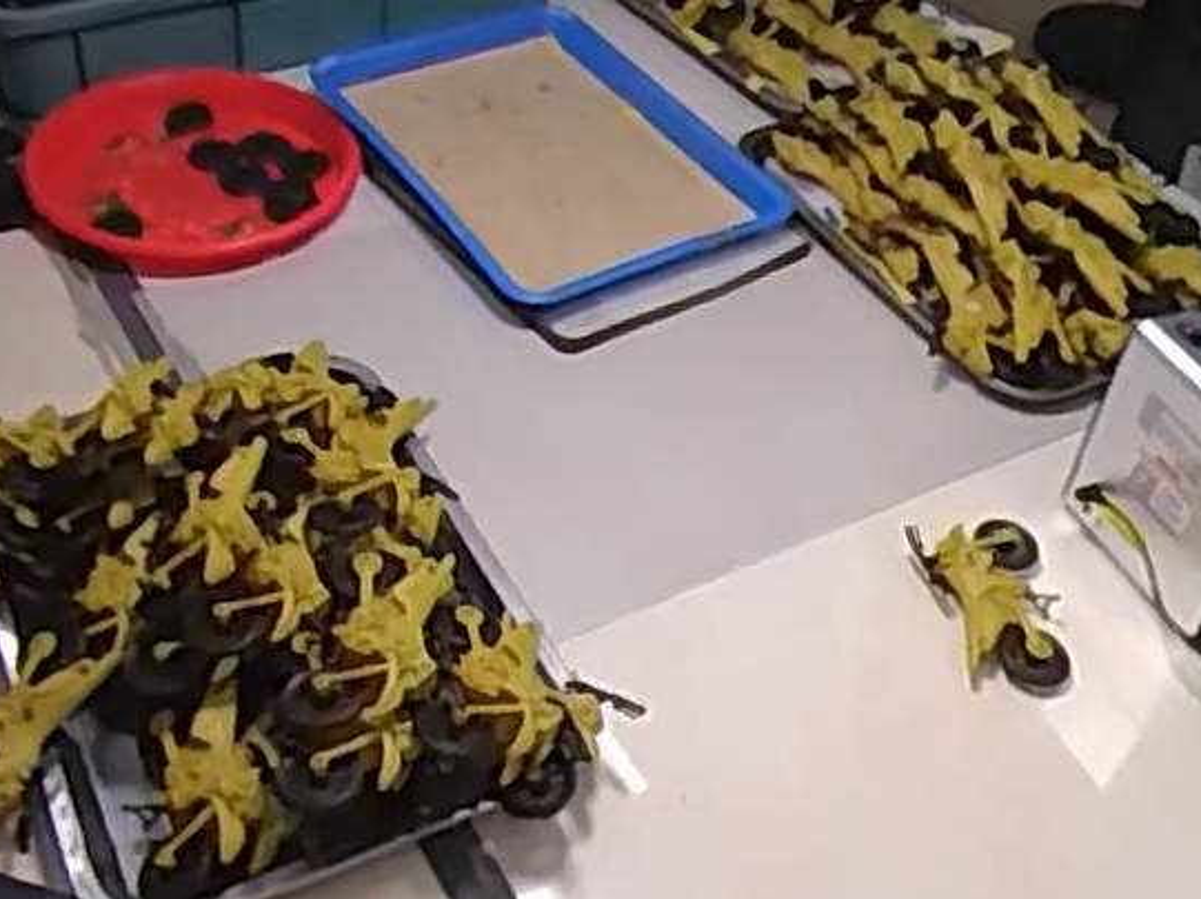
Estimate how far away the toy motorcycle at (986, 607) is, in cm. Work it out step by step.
Endpoints: (903, 527), (1069, 685)
Physical span ≈ 13.2 cm
Apparent span = √((1069 − 903)² + (685 − 527)²) = 229 px
Focal length ≈ 1470 px
Distance from the camera = focal length × physical span / apparent span = 1470 × 13.2 / 229 = 84.7 cm
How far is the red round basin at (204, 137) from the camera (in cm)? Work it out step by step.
Endpoints: (20, 171), (362, 171)
Physical span ≈ 25.3 cm
Apparent span = 362 − 20 = 342 px
Distance from the camera = focal length × physical span / apparent span = 1470 × 25.3 / 342 = 108.7 cm
